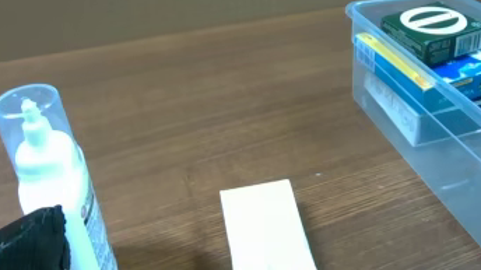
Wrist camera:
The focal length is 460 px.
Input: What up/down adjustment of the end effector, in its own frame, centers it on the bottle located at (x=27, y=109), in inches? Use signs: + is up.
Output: -1.4
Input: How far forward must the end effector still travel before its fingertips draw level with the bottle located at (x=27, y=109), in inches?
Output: 4.3
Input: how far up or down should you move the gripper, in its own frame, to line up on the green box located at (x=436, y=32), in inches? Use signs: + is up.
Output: -2.5
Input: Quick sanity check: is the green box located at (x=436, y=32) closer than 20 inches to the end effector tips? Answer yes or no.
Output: Yes
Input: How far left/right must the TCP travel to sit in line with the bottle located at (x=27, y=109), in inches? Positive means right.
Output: -4.8
